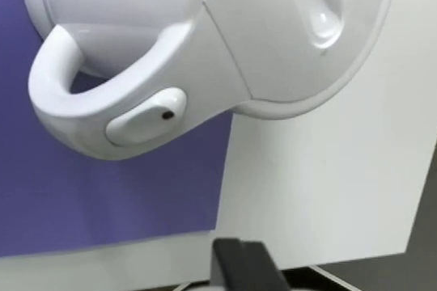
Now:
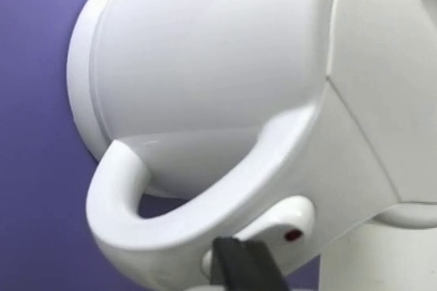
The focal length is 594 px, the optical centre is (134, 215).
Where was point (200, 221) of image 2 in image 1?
[107, 99]
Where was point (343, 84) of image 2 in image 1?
[215, 8]
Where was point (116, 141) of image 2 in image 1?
[58, 25]
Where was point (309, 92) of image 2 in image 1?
[190, 12]
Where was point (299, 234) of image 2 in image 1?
[171, 115]
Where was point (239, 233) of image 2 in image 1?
[132, 110]
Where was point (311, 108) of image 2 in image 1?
[190, 24]
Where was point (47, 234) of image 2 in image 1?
out of view
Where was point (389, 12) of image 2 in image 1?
out of view
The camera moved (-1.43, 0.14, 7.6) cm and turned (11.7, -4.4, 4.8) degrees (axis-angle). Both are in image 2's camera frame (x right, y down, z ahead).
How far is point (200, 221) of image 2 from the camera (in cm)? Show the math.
Same point in image 1: (107, 99)
Lens distortion: small
With the camera's turn undone = (107, 99) rotated by (-11.7, 4.4, -4.8) degrees = (148, 222)
Parallax in x = 148 − 200 = -52 px
Pixels from centre = 148 − 134 = 14 px
Depth = (focal length × move right − pixels from centre × move ahead) / parallax = (594 × (-1.43) − 14 × 7.6) / (-52) = (-849.42 − 106.4) / (-52) = -955.82 / (-52) = 18.4 cm
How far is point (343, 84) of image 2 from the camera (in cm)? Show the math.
Same point in image 1: (215, 8)
Lens distortion: small
With the camera's turn undone = (215, 8) rotated by (-11.7, 4.4, -4.8) degrees = (245, 127)
Parallax in x = 245 − 343 = -98 px
Pixels from centre = 245 − 134 = 111 px
Depth = (focal length × move right − pixels from centre × move ahead) / parallax = (594 × (-1.43) − 111 × 7.6) / (-98) = (-849.42 − 843.6) / (-98) = -1693.02 / (-98) = 17.3 cm
